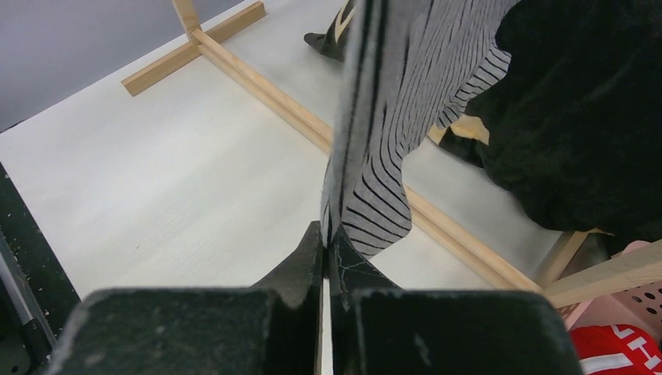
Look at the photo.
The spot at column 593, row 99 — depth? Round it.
30 cm
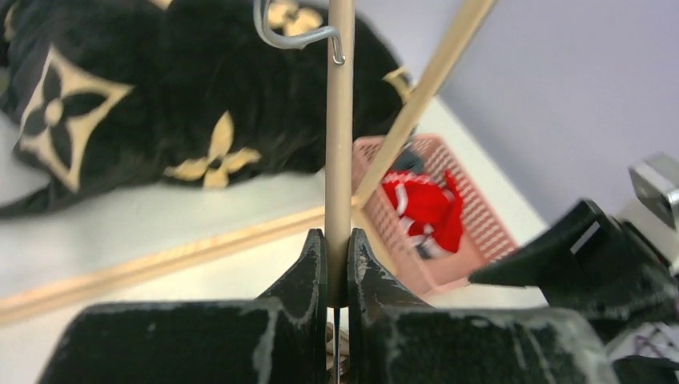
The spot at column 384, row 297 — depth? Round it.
8 cm
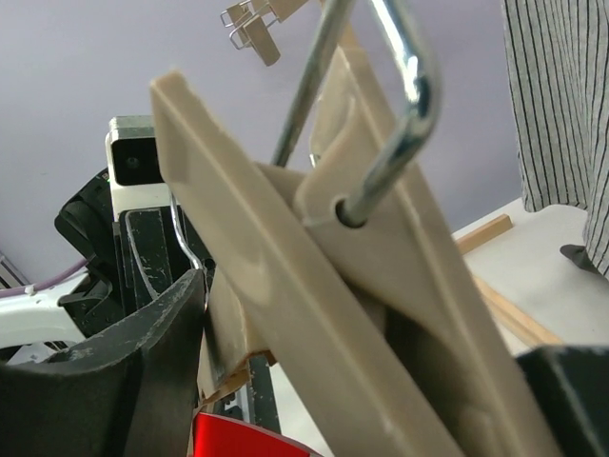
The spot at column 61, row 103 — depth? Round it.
62 cm
